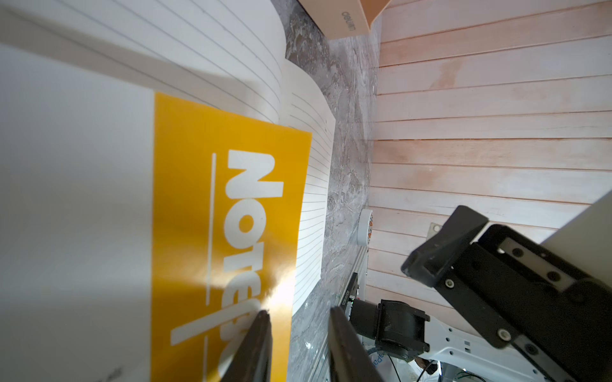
**Compute the distance along the gripper's forward axis from the finger tips to the lined notebook at column 202, row 51.
A: 5.0 centimeters
B: 2.1 centimeters
C: 3.3 centimeters**
A

**Say whether the arm needs to shift left or right to align with the yellow cover at column 230, row 162.
A: right
B: left**
B

**up or down, gripper frame, gripper line to the yellow cover at column 230, row 162, how far
A: down by 6.6 centimeters
B: up by 6.6 centimeters**
B

**Does the end effector have to travel left to line up with the lined notebook at column 202, row 51?
A: Yes
B: No**
A

**what is distance of the yellow cover at column 230, row 162 to the camera
A: 6.7 centimeters
B: 9.6 centimeters**
A

